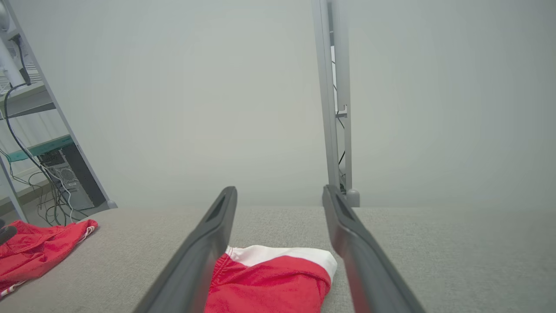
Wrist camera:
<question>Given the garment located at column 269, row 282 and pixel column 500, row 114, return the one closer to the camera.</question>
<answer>garment located at column 269, row 282</answer>
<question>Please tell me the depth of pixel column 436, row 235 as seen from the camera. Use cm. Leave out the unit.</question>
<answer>29.3</answer>
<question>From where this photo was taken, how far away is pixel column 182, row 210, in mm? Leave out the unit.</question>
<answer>499</answer>
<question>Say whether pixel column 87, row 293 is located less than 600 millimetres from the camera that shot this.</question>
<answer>Yes.</answer>
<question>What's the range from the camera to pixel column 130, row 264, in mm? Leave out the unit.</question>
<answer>331</answer>
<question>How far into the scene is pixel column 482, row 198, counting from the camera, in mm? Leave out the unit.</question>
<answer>584</answer>
